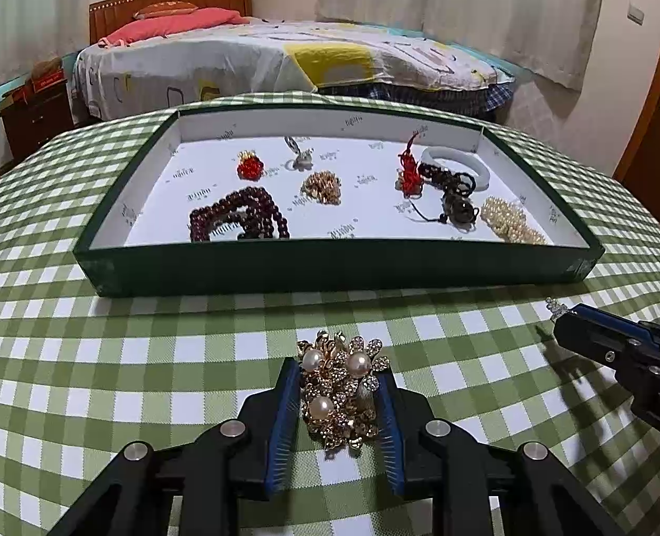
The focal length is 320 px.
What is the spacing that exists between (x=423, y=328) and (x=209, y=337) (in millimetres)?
103

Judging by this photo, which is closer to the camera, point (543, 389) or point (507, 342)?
point (543, 389)

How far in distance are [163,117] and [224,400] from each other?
364 millimetres

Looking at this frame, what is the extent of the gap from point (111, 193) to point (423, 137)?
0.30 meters

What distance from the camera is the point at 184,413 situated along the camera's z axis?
0.11m

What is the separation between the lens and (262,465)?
6.3 centimetres

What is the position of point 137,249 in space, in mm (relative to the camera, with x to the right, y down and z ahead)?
(-86, -9, 127)

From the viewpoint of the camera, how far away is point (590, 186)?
365 millimetres

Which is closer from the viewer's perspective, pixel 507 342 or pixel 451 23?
pixel 507 342

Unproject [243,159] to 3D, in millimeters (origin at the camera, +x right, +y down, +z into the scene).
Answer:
(-68, -85, 238)

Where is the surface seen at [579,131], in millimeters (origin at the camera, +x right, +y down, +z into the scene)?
(1257, -723, 1174)

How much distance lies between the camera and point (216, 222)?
0.20m

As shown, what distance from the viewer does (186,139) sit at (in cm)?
28.6

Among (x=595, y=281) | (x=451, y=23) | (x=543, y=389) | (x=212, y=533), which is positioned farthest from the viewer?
(x=451, y=23)

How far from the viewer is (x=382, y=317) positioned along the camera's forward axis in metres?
0.16

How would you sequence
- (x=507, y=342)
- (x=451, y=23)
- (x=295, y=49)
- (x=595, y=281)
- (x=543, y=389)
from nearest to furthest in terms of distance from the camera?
1. (x=543, y=389)
2. (x=507, y=342)
3. (x=595, y=281)
4. (x=295, y=49)
5. (x=451, y=23)

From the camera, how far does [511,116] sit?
1.41 m

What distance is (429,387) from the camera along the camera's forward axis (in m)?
0.13

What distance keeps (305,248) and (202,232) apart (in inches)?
2.98

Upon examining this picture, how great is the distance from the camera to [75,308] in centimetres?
14.0

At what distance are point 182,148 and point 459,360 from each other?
0.29 metres

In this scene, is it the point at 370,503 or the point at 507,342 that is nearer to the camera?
the point at 370,503

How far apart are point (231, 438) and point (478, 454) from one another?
6.0 cm
